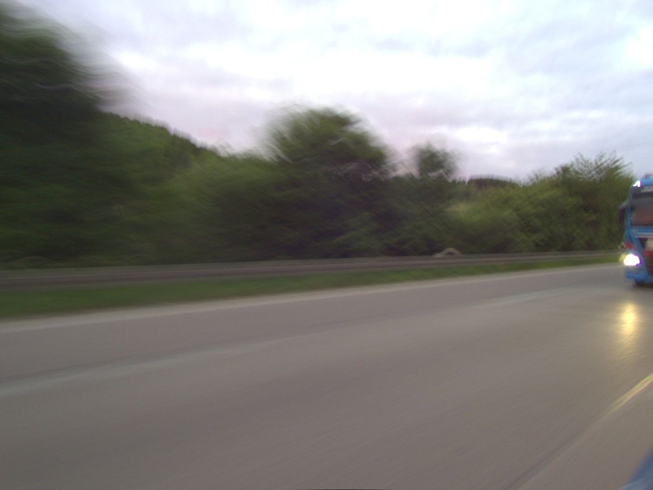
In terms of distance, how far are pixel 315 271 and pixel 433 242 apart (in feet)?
37.6

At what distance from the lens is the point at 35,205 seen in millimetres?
10938

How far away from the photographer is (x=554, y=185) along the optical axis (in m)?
33.2

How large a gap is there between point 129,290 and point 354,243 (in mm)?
10501

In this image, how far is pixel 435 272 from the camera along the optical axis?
15.2 meters

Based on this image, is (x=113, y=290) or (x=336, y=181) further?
(x=336, y=181)

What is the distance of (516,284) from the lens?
13.1 metres

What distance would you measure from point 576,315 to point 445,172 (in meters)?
16.2

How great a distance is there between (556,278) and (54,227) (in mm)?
17928

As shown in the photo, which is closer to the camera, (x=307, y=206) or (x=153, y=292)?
(x=153, y=292)

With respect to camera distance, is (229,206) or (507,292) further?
(229,206)

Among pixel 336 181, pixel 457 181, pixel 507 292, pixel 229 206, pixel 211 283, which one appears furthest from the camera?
pixel 457 181

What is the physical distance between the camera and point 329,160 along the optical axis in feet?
60.2

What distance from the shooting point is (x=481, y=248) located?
24816 mm

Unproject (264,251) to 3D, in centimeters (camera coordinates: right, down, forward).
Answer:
(-266, 28, 1781)

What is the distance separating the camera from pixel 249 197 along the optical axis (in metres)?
15.8

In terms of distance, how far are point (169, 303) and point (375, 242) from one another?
1094 cm

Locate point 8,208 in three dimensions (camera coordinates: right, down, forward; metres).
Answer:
(-8.23, -0.90, 10.95)

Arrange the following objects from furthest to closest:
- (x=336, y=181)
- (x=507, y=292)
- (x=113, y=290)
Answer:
(x=336, y=181)
(x=507, y=292)
(x=113, y=290)

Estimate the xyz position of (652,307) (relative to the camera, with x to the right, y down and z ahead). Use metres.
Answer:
(7.41, 1.37, 8.85)

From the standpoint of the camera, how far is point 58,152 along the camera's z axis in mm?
13069

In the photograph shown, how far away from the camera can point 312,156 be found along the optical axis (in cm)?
1729

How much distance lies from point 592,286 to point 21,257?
56.5ft
